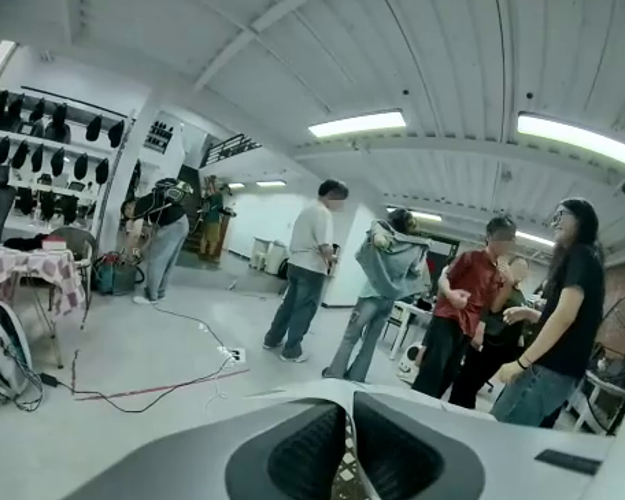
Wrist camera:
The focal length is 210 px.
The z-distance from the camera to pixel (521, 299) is 1.20 meters.
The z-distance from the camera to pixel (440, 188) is 3.37 meters.
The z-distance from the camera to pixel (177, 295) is 2.55 meters.
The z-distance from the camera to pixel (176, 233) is 2.13 meters.
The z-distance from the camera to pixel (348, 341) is 1.54 meters.
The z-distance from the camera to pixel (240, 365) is 1.49 meters.
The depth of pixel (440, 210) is 3.84 meters.
